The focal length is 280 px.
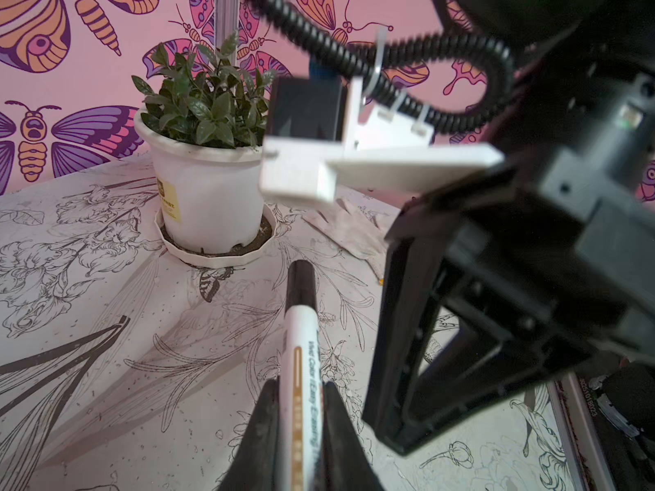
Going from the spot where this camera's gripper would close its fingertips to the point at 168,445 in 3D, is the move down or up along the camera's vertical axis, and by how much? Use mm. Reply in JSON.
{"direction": "down", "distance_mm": 92}

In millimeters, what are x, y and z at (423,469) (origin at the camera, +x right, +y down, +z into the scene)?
(78, 174, 243)

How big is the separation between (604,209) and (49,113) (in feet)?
1.88

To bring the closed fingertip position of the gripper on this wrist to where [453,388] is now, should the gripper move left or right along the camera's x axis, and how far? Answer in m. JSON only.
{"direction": "right", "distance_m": 0.063}

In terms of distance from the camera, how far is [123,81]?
431 mm

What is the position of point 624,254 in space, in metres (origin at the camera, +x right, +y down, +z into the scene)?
(0.076, 0.002, 0.080)

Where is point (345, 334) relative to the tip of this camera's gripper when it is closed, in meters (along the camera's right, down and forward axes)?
(0.029, 0.046, 0.225)

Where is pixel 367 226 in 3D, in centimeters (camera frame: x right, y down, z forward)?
(6.6, -3.2, 49.2)

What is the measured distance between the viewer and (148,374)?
0.750 feet

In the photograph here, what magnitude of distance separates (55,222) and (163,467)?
0.32m

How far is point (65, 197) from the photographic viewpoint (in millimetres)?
355

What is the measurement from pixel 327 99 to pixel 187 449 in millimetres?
242

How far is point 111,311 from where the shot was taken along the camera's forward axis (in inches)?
10.16

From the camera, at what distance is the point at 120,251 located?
12.40 inches

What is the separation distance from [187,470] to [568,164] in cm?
26.3

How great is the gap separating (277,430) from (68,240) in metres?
0.38

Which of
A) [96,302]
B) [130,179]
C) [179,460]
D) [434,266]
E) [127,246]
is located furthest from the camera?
[130,179]

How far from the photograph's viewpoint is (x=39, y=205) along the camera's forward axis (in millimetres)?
332

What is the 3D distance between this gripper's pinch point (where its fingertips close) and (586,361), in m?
0.10

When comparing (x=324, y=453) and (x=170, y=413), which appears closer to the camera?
(x=324, y=453)

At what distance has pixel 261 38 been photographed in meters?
0.57

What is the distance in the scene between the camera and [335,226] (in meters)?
0.47

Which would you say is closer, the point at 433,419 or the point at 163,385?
the point at 433,419

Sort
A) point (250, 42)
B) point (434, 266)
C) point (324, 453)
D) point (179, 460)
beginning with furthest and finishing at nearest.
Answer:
point (250, 42), point (179, 460), point (434, 266), point (324, 453)

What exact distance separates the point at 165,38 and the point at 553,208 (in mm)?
636

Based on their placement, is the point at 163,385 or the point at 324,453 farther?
the point at 163,385

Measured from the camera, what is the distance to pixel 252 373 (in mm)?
256
